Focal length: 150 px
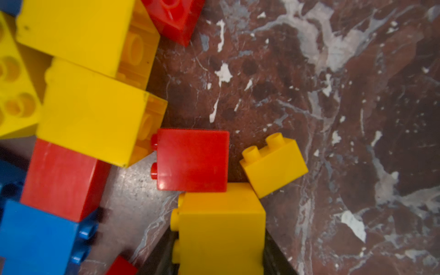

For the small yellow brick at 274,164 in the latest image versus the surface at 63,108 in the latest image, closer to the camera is the surface at 63,108 in the latest image.
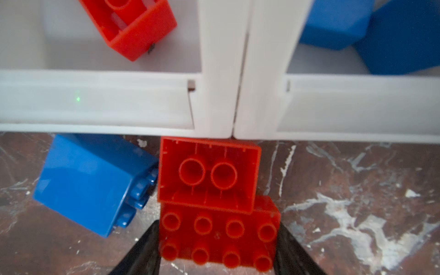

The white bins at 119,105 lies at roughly 57 millimetres from the camera.
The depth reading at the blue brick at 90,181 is 69 millimetres.
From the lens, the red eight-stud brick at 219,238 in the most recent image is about 83 millimetres away.
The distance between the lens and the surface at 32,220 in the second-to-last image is 83 millimetres.
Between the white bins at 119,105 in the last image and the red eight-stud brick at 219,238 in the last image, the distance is 76 millimetres.
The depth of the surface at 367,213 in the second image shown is 99 millimetres.
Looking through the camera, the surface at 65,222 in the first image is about 84 millimetres away.
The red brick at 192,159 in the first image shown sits 81 millimetres from the camera.
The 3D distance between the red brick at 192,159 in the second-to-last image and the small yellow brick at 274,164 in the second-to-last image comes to 45 millimetres.
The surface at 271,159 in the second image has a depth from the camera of 97 millimetres.
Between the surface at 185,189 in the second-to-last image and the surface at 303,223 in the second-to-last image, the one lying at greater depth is the surface at 303,223 in the second-to-last image.
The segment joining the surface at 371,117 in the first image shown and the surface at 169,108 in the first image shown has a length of 130 millimetres.
